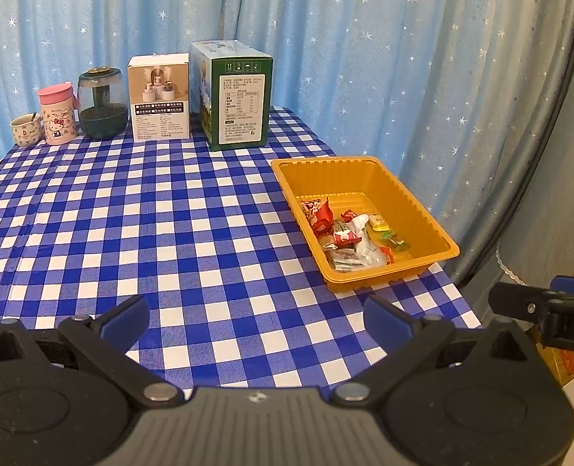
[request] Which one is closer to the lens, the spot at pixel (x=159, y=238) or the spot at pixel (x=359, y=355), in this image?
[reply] The spot at pixel (x=359, y=355).
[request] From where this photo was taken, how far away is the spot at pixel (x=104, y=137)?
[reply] 26.0 inches.
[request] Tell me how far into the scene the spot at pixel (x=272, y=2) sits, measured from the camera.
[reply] 27.7 inches.
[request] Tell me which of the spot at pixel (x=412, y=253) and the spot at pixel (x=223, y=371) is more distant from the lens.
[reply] The spot at pixel (x=412, y=253).
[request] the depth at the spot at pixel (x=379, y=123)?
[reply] 40.0 inches.
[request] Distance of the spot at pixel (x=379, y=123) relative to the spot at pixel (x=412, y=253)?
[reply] 26.1 inches.
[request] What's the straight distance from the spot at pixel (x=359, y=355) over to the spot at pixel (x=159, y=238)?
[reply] 12.6 inches.
